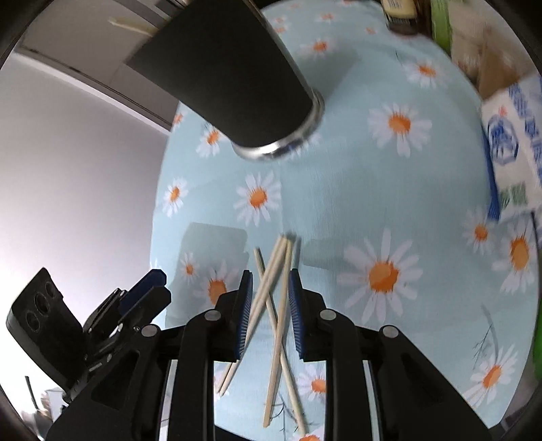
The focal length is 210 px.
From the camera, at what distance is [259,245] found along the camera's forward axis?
19.0cm

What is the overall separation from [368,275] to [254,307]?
3.93 inches

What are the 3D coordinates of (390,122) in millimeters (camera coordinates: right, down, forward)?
(110, -93, 148)

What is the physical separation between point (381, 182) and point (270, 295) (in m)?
0.131

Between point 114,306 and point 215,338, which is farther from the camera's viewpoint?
point 114,306

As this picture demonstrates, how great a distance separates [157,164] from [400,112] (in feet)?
5.519

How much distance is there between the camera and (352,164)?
16.1 centimetres

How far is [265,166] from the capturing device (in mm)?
206

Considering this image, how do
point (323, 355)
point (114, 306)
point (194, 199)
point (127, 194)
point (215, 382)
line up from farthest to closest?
1. point (127, 194)
2. point (194, 199)
3. point (215, 382)
4. point (114, 306)
5. point (323, 355)

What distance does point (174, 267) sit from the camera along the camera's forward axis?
0.806 ft

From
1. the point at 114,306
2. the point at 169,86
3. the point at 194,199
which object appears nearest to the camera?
the point at 169,86

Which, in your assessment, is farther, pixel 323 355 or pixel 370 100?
pixel 370 100

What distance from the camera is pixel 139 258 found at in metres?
1.235

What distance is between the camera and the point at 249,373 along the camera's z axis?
16.4 centimetres

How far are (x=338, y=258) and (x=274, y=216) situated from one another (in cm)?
6.9

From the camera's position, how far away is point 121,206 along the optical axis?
114.3 centimetres

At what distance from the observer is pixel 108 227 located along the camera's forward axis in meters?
1.049

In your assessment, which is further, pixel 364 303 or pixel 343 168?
pixel 343 168

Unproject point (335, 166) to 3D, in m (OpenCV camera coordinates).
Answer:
(0.057, -0.051, 0.169)

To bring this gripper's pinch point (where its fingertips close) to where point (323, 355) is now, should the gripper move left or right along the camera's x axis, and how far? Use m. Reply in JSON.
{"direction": "right", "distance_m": 0.020}

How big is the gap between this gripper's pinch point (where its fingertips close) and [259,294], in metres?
0.050

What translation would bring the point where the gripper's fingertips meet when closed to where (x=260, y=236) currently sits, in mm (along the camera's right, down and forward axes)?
(-9, -26, 62)

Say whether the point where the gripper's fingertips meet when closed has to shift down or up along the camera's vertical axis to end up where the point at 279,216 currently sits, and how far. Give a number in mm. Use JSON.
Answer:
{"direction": "up", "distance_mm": 44}

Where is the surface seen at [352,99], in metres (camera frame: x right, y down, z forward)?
(0.086, -0.128, 0.172)

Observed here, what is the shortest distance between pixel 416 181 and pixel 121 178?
1552 mm

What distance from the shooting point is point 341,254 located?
5.95 inches

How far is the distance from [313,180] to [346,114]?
0.079 meters
